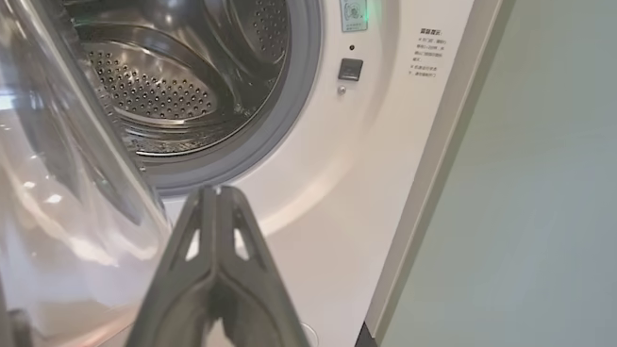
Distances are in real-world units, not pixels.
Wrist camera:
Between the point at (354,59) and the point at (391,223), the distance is 0.202 meters.
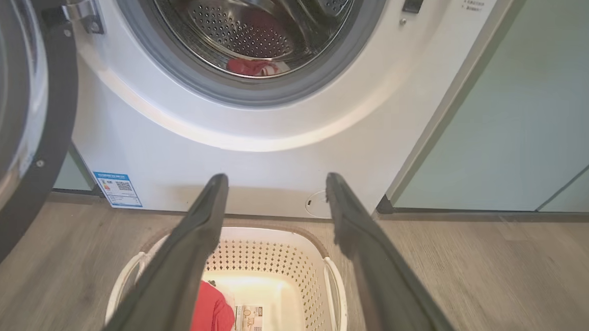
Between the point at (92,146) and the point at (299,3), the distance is 0.540 meters.
